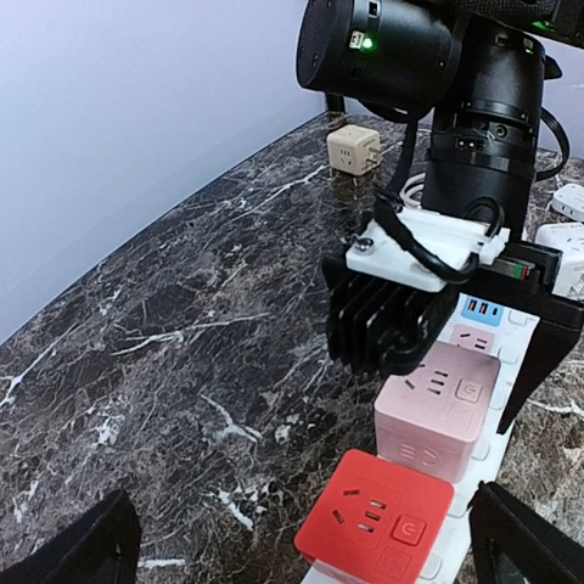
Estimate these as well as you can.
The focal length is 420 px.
Question: The pink cube — how far ahead of the fingertips along the approach axis? Measure in millimetres.
Answer: 100

Question: Is the pink cube further left than the gripper is? Write 1 for yes and 0 for no.
Answer: 0

